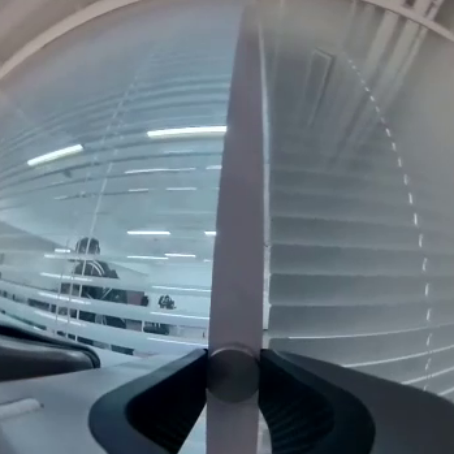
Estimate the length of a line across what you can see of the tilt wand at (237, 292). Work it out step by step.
Real size ≈ 2.9 cm
Opposite edges: (211, 291), (263, 293)
Apparent size = √((263 - 211)² + (293 - 291)²) = 52 px
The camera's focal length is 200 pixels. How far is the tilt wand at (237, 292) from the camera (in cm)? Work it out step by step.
Depth = focal length · real size / apparent size = 200 · 2.9 / 52 = 11.2 cm
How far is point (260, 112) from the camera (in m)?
0.129
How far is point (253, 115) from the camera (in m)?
0.129
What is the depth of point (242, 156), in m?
0.122
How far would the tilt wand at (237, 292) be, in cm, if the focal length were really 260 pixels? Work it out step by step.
Depth = focal length · real size / apparent size = 260 · 2.9 / 52 = 14.5 cm
